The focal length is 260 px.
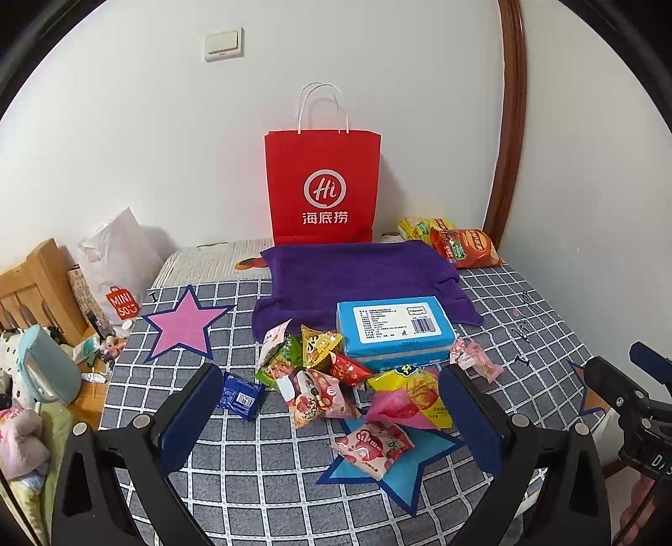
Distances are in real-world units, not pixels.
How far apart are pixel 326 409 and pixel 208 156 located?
57.6cm

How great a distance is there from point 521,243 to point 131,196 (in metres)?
1.139

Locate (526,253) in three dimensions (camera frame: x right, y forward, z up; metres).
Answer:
(0.609, 0.634, 0.120)

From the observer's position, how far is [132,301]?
499mm

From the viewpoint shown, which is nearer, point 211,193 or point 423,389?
point 423,389

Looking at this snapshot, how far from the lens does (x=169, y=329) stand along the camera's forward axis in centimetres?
38.2

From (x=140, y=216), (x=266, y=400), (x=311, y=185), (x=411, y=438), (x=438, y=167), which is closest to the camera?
(x=411, y=438)

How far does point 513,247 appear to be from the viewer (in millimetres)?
687

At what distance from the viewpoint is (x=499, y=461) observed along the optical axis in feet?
0.173

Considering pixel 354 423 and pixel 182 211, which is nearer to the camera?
pixel 354 423

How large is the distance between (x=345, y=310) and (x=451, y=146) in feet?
1.902

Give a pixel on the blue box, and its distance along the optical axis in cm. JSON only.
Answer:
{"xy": [395, 331], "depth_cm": 32.7}

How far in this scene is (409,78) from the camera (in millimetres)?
451

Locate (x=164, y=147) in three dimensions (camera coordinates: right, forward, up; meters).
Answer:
(-0.398, 0.448, 0.343)

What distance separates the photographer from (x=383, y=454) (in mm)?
236

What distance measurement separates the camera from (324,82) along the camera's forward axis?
43.9cm

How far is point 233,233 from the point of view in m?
0.626

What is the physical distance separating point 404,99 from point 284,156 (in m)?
0.350
